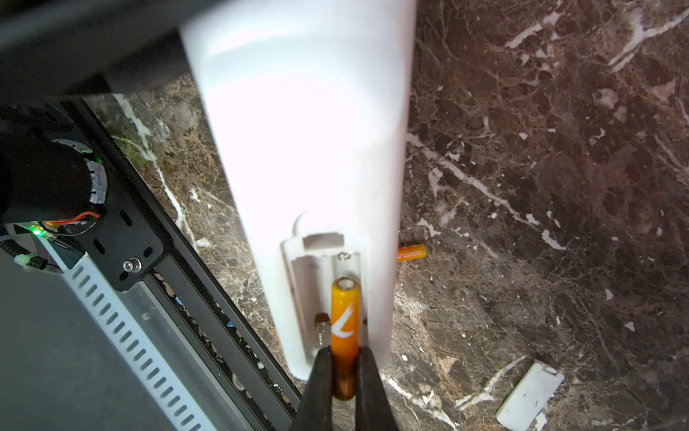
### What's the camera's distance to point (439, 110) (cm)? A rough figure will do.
From the lens, point (439, 110) is about 19 centimetres away.

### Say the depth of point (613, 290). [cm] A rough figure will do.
The estimated depth of point (613, 290) from the camera is 19 centimetres.

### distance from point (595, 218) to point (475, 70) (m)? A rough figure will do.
The real-world distance between point (595, 218) and point (475, 70) is approximately 0.14 metres.

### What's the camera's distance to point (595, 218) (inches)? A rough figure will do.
The z-distance from the camera to point (595, 218) is 7 inches.

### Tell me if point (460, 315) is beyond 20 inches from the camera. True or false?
False.

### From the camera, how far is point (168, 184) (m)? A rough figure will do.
Point (168, 184) appears at a camera distance of 0.22 metres.

